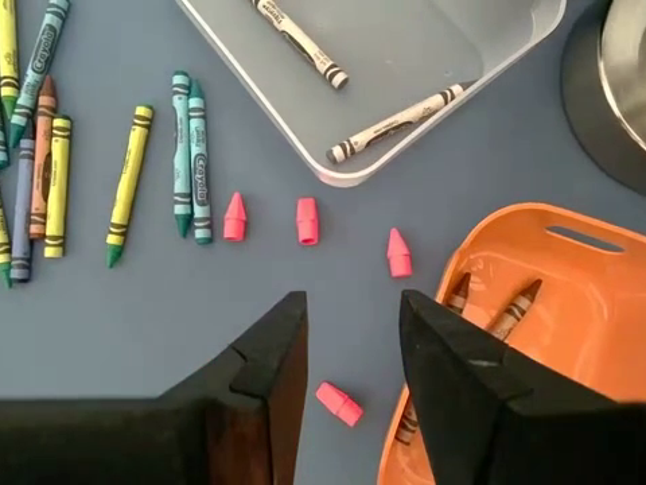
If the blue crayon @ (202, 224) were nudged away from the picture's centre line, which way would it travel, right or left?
left
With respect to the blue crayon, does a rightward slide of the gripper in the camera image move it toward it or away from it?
away from it
